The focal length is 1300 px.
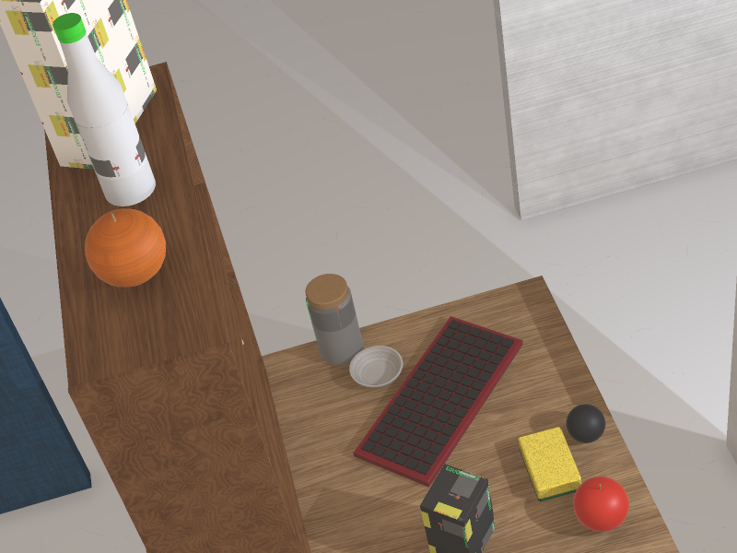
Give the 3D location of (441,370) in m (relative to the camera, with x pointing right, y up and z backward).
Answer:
(0.114, -0.147, -2.025)

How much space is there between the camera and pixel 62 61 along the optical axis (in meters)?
1.422

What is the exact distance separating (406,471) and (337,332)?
10.04 inches

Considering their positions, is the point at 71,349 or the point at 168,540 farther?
the point at 168,540

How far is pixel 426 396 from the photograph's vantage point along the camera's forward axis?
6.527 ft

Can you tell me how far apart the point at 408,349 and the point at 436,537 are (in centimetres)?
39.5

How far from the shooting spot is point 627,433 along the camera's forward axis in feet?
8.838

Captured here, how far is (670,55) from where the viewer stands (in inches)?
116.09

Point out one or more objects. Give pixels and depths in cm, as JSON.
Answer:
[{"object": "jar", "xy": [333, 319], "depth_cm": 200.3}, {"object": "sponge", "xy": [549, 464], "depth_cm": 185.2}]

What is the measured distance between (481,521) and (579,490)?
14.2 cm

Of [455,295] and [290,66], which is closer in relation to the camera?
[455,295]

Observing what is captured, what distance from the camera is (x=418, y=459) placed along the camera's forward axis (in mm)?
1910

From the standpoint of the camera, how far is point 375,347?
2.071 m

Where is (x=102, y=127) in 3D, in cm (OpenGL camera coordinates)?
(-28.6, 16.0, -140.1)

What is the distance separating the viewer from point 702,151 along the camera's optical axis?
317.3cm

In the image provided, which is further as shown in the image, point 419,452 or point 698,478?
point 698,478

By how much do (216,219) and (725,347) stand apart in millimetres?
1393

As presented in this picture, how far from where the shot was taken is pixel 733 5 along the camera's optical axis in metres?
2.896
